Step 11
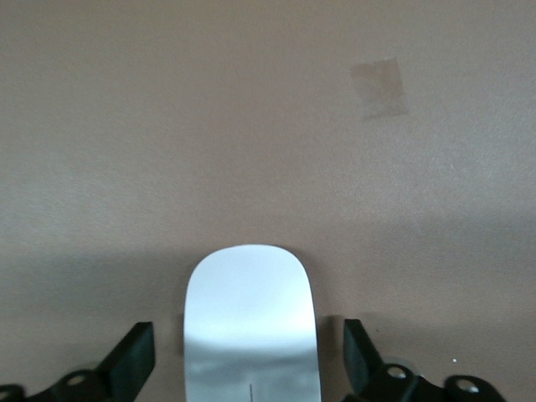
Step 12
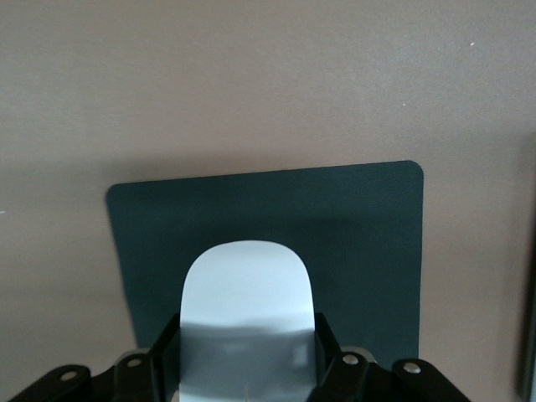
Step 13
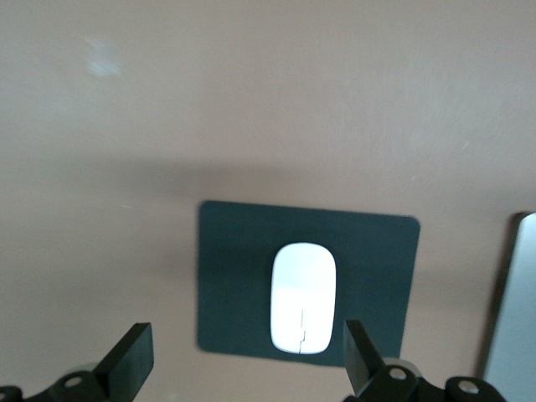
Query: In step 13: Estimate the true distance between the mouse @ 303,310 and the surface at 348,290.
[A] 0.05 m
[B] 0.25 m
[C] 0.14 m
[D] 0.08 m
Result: [A]
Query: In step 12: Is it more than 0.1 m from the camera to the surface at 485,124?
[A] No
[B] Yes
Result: [B]
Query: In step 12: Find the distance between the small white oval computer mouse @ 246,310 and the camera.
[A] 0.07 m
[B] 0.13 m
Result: [B]
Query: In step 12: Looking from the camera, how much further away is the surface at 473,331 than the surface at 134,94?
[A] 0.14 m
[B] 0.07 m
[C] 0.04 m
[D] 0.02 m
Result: [C]
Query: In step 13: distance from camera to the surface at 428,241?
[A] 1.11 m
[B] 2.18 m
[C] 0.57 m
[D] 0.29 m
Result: [D]
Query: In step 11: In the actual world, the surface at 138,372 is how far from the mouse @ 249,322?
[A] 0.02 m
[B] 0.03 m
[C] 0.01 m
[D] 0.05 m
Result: [D]
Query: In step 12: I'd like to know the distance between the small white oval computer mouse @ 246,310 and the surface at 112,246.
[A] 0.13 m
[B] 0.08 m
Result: [A]
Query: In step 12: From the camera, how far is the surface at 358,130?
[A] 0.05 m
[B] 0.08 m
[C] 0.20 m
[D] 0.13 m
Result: [C]
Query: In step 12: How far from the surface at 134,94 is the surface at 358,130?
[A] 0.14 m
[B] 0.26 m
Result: [A]
